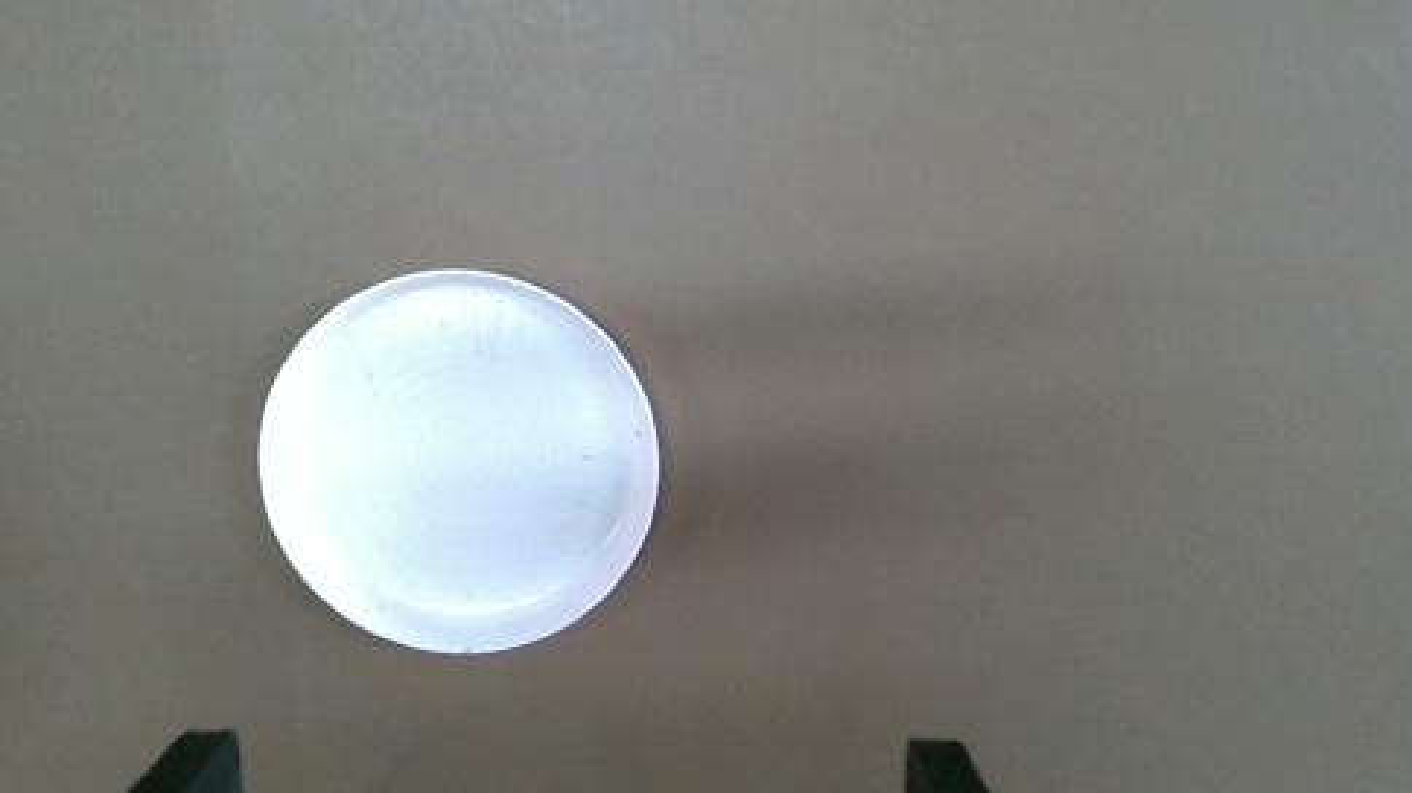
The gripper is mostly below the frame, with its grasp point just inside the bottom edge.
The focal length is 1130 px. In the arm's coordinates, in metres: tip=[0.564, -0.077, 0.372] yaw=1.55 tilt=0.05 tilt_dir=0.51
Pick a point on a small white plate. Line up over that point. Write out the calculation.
Small white plate: at (456, 435)
Where the gripper would land: (610, 363)
Offset right in the image ≈ -0.073 m
Offset up in the image ≈ -0.036 m
Image right, in the arm's axes = (cos(yaw), sin(yaw)) = (cos(1.55), sin(1.55)) = (0.021, 1.000)
Image up, in the arm's axes = (-sin(yaw), cos(yaw)) = (-1.000, 0.021)
Move = offset right × image right + offset up × image up = -0.073 × (0.021, 1.000) + (-0.036) × (-1.000, 0.021) = (0.034, -0.074) m
Goal = tip + move = (0.564, -0.077) + (0.034, -0.074) = (0.598, -0.151) m
Length of the move = √(0.034² + (-0.074)²) = 0.081 m
Lined up to begin with (within 0.02 m)? 0.081 ≥ 0.02, so no
